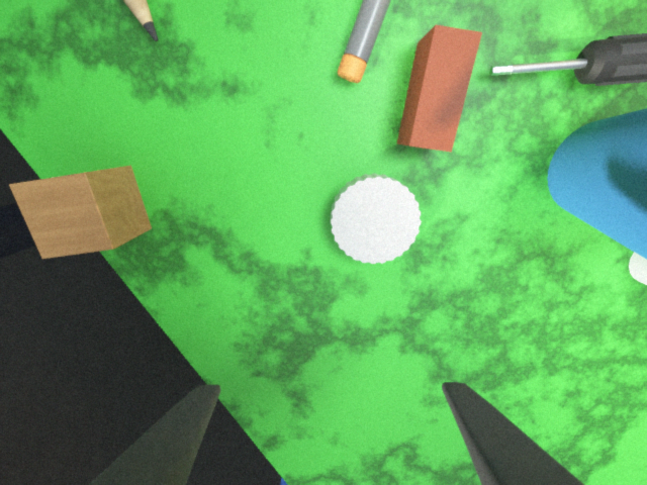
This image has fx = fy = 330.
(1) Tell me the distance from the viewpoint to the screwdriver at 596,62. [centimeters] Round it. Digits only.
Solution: 16
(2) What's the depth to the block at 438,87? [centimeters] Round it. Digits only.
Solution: 15
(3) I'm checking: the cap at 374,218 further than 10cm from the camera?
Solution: yes
